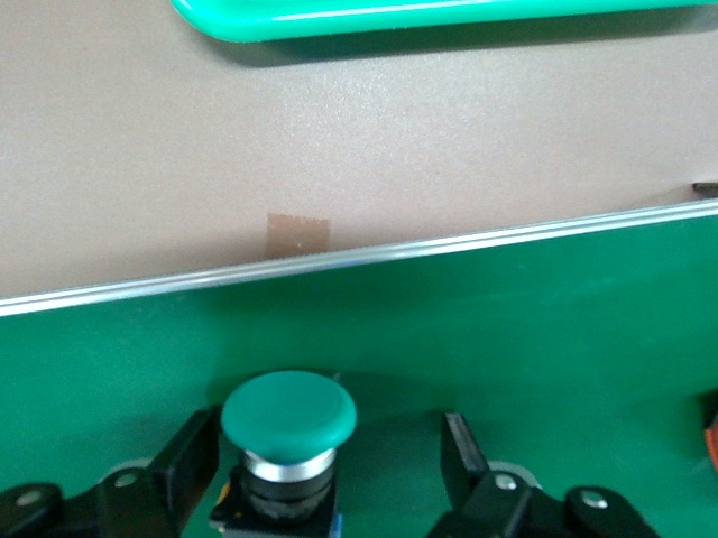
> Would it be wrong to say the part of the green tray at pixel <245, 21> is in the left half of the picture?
no
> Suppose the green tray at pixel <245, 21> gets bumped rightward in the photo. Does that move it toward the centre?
yes
